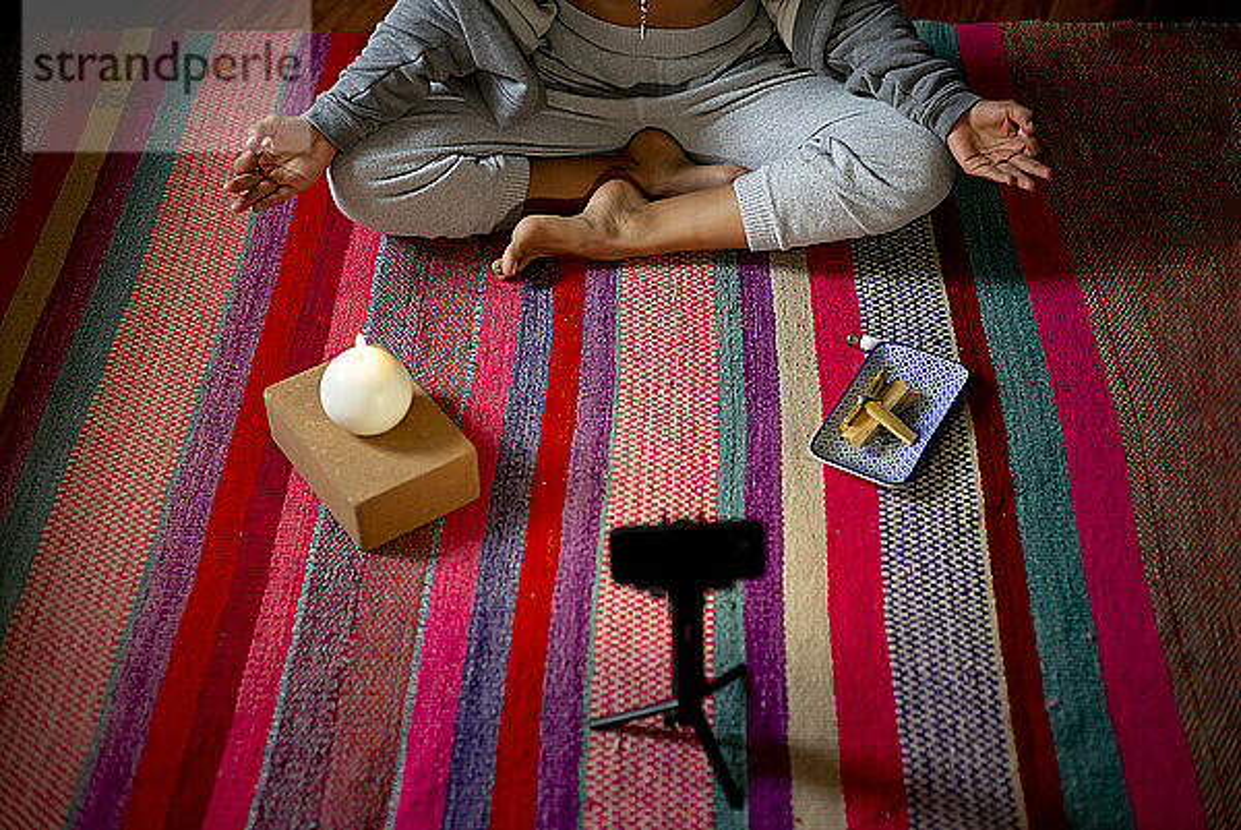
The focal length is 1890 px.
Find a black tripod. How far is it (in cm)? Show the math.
Location: (685, 593)
Edge pixels: (685, 522), (729, 804)
Span in the image = √((729 − 685)² + (804 − 522)²) = 285 px
Physical span ≈ 24.2 cm
Distance = focal length × physical span / span in the image = 1890 × 24.2 / 285 = 160.5 cm
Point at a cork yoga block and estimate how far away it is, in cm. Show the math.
Location: (373, 462)
Edge pixels: (267, 419), (472, 499)
Span in the image = √((472 − 267)² + (499 − 419)²) = 220 px
Physical span ≈ 22.1 cm
Distance = focal length × physical span / span in the image = 1890 × 22.1 / 220 = 189.9 cm
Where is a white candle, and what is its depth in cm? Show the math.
Location: (365, 390)
Edge pixels: (327, 367), (408, 410)
Span in the image = √((408 − 327)² + (410 − 367)²) = 92 px
Physical span ≈ 9.1 cm
Distance = focal length × physical span / span in the image = 1890 × 9.1 / 92 = 186.9 cm
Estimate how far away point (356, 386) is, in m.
1.863
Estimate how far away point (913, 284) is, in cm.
216.3
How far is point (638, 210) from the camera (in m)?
2.195
